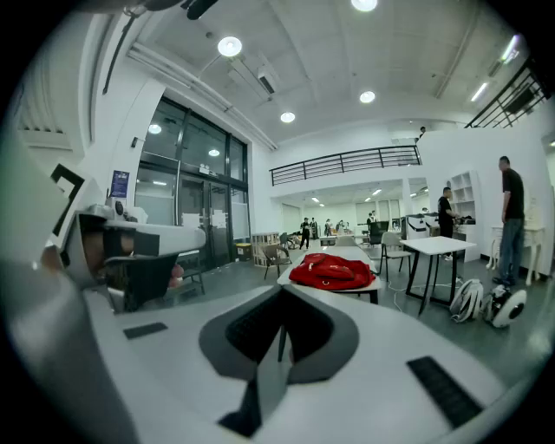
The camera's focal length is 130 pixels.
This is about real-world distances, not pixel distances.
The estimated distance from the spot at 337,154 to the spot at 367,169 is 1.26 m.
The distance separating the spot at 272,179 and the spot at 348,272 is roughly 5.70 m.
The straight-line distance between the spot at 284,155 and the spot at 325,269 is 5.98 m.
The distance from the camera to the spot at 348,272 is 0.68 m.
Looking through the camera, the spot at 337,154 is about 4.58 m away.
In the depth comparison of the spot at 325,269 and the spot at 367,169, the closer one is the spot at 325,269.
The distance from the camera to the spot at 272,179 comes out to 5.85 m.
